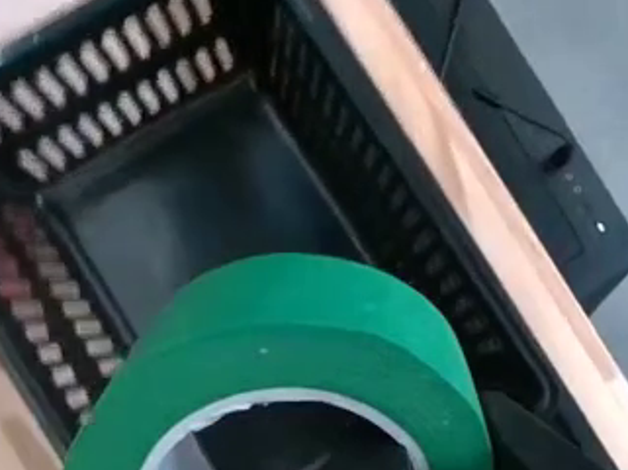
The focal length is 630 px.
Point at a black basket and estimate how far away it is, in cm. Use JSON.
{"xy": [171, 140], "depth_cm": 21.3}
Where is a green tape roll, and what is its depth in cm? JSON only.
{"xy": [292, 326], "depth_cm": 7.9}
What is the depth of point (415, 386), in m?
0.083
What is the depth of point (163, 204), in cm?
21.1
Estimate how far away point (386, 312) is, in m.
0.087
